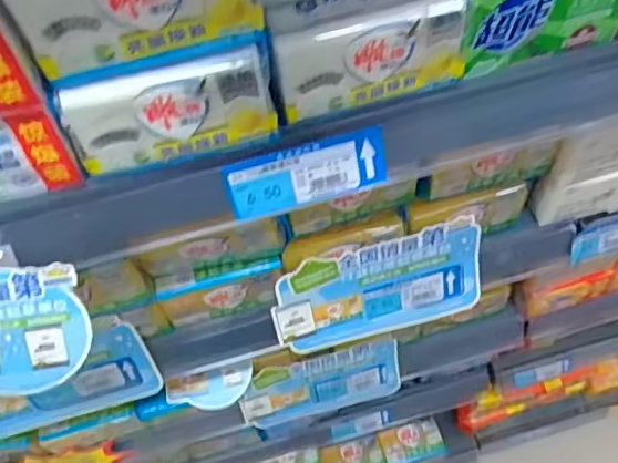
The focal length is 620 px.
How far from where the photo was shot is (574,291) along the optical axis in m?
0.747

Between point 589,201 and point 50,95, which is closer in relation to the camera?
point 50,95

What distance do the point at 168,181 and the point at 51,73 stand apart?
9.9 centimetres

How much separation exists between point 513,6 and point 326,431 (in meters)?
0.746

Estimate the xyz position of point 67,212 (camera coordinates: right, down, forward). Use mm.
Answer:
(-149, -12, 381)

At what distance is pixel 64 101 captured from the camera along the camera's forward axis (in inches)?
12.66

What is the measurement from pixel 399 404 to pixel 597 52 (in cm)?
68.4

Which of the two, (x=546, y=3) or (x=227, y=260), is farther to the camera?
(x=227, y=260)

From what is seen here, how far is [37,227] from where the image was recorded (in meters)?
0.379

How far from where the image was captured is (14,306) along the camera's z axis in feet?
1.182

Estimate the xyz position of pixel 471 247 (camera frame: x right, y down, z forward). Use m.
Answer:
(0.148, 0.015, 0.568)

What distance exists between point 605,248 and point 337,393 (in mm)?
362

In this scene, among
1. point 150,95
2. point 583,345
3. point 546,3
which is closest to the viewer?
point 150,95

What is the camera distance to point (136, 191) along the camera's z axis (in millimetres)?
385

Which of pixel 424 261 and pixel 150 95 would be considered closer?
pixel 150 95

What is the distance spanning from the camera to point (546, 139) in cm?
49.7

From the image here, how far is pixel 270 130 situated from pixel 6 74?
0.142 m

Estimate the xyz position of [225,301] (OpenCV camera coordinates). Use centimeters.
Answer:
(-7.3, 6.1, 53.9)

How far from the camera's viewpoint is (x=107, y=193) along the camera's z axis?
0.382 m

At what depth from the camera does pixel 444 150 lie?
0.478 m

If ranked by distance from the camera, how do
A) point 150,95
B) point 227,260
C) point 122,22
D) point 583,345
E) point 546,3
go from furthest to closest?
1. point 583,345
2. point 227,260
3. point 546,3
4. point 150,95
5. point 122,22

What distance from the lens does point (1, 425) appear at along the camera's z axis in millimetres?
573

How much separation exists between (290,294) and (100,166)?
9.27 inches
